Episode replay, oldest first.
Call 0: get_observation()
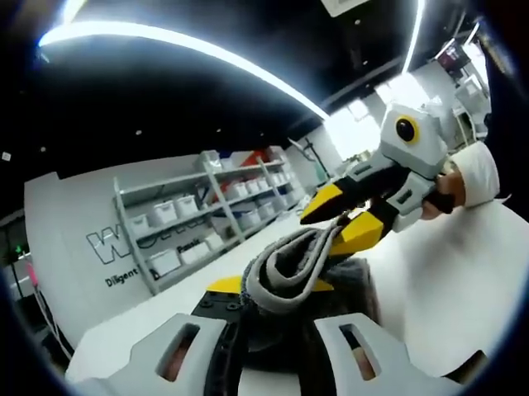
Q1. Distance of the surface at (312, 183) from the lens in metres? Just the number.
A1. 5.41

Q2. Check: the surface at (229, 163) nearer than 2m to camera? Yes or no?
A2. No

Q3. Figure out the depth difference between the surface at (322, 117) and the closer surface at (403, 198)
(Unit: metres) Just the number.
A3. 4.66

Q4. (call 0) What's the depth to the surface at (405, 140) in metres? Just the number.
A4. 0.12

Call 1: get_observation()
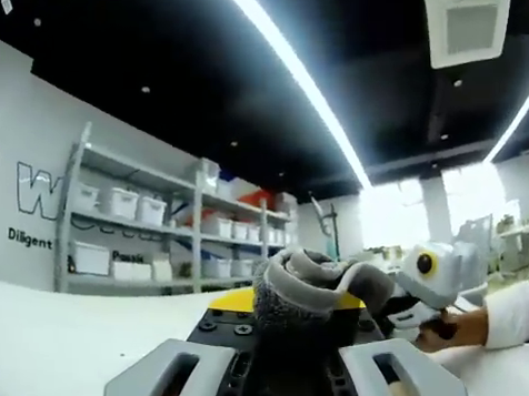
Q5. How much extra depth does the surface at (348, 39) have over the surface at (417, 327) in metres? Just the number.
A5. 1.58

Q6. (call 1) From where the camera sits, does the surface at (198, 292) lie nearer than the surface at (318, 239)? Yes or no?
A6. Yes

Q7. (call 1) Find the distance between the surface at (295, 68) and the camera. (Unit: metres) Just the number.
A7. 1.93

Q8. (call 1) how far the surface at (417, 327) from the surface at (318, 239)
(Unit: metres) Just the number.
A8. 5.48

